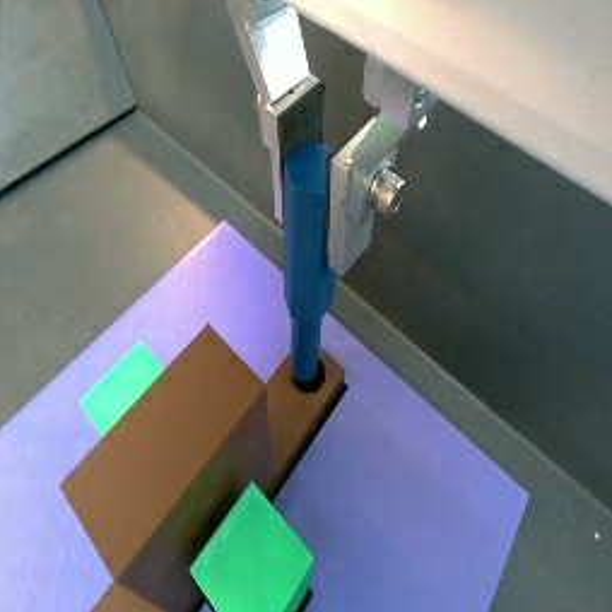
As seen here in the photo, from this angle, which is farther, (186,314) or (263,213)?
(263,213)

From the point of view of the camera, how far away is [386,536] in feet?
0.594

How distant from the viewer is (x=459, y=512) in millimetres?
187

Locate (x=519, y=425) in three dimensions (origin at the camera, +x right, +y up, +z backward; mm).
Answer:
(149, -63, -263)

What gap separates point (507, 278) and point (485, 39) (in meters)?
0.202

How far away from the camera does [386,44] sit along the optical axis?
0.077m

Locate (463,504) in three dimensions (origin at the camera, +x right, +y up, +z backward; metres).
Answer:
(0.079, -0.075, -0.189)

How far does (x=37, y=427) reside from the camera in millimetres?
199

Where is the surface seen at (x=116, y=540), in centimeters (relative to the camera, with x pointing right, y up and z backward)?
(-5.3, -4.9, -10.3)

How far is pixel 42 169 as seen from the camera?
1.238 feet

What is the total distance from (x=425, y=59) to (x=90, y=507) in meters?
0.122

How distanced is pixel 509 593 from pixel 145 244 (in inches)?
13.10

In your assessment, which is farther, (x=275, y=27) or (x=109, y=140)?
(x=109, y=140)

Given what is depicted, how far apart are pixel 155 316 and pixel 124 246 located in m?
0.128

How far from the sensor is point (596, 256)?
8.16 inches

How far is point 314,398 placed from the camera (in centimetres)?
20.4

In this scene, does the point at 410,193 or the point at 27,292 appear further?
the point at 27,292

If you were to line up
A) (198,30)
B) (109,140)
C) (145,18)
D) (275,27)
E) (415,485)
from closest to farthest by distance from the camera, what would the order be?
(275,27) → (415,485) → (198,30) → (145,18) → (109,140)

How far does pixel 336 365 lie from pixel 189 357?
102 mm

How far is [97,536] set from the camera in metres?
0.104

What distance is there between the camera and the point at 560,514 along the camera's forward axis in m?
0.241

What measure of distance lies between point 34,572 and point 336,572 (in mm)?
138

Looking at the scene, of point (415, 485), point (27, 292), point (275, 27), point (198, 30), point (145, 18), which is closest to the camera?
point (275, 27)
